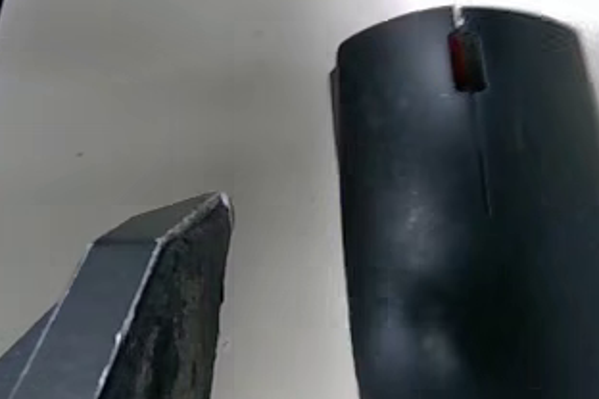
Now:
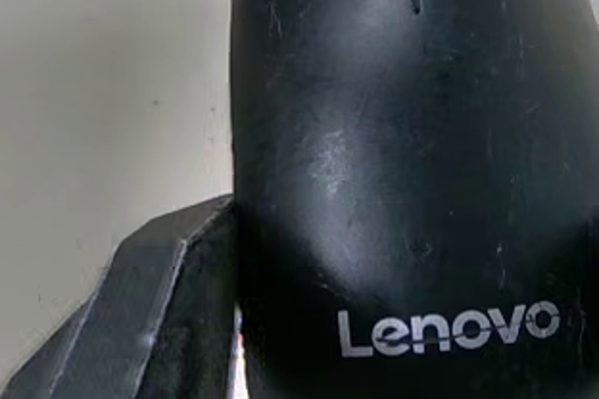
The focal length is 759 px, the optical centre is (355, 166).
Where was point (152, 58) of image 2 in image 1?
[269, 156]
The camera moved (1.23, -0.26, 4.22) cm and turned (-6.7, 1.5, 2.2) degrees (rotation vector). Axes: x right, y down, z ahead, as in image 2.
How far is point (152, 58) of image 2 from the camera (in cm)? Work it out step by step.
In image 1: (269, 156)
Lens distortion: small
Without the rotation = (269, 156) rotated by (6.7, -1.5, -2.2) degrees = (246, 70)
Shift in x = 246 - 152 = 94 px
Pixels from centre = 246 - 355 = -109 px
Depth = (focal length * move right - pixels from centre * move ahead) / shift = (759 * 1.23 - (-109) * 4.22) / 94 = (933.57 - (-459.98)) / 94 = 1393.55 / 94 = 14.8 cm
